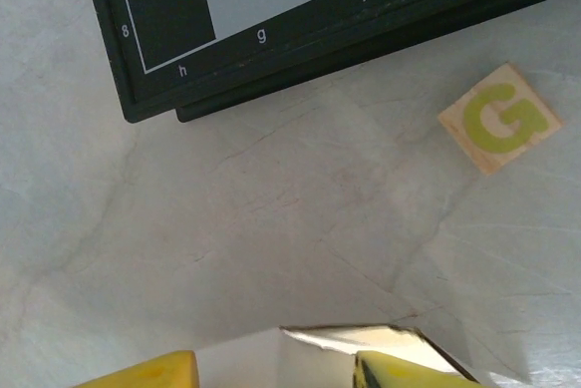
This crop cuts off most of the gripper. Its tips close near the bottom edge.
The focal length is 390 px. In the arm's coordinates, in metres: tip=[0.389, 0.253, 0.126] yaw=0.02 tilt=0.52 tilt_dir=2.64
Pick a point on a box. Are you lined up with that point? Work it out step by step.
Box: at (282, 381)
Spot straight below the gripper: (274, 371)
Error right in the picture ≈ 0.005 m
Error up in the picture ≈ 0.002 m
Picture right, in the arm's axes = (cos(yaw), sin(yaw)) = (cos(0.02), sin(0.02)) = (1.000, 0.020)
Picture up, in the arm's axes = (-sin(yaw), cos(yaw)) = (-0.020, 1.000)
Move = error right × picture right + error up × picture up = 0.005 × (1.000, 0.020) + 0.002 × (-0.020, 1.000) = (0.005, 0.002) m
Goal = tip + move = (0.389, 0.253) + (0.005, 0.002) = (0.394, 0.255) m
Length of the move = √(0.005² + 0.002²) = 0.005 m
Lined up (within 0.02 m)? 0.005 < 0.02, so yes
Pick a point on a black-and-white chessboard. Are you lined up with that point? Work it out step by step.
Black-and-white chessboard: at (253, 24)
Spot straight below the gripper: (274, 371)
Error right in the picture ≈ -0.040 m
Error up in the picture ≈ 0.097 m
Picture right, in the arm's axes = (cos(yaw), sin(yaw)) = (cos(0.02), sin(0.02)) = (1.000, 0.020)
Picture up, in the arm's axes = (-sin(yaw), cos(yaw)) = (-0.020, 1.000)
Move = error right × picture right + error up × picture up = -0.040 × (1.000, 0.020) + 0.097 × (-0.020, 1.000) = (-0.042, 0.096) m
Goal = tip + move = (0.389, 0.253) + (-0.042, 0.096) = (0.347, 0.349) m
Length of the move = √((-0.042)² + 0.096²) = 0.105 m
Lined up (within 0.02 m)? 0.105 ≥ 0.02, so no
